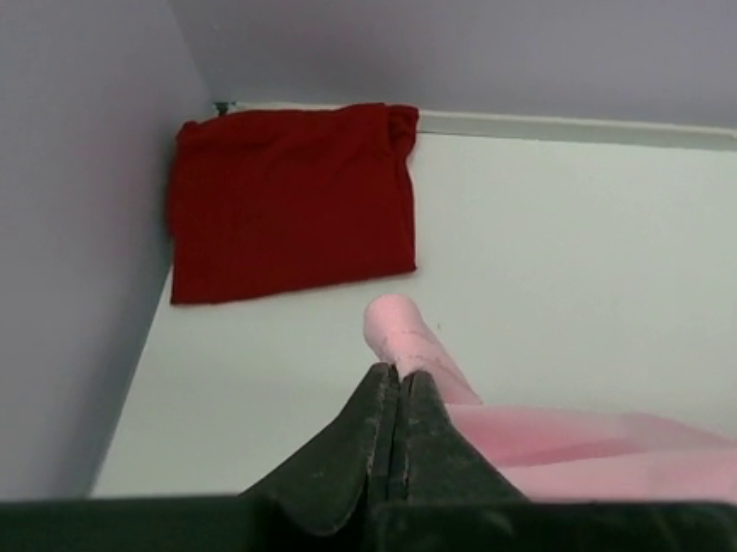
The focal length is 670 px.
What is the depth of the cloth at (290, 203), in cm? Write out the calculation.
Physical span ≈ 25.0 cm
Edges: (168, 211), (412, 196)
Span in pixels = √((412 − 168)² + (211 − 196)²) = 244 px
Distance = focal length × physical span / span in pixels = 670 × 25.0 / 244 = 68.6 cm
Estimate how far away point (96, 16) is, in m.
0.559
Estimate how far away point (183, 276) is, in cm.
65.8
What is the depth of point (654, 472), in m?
0.327
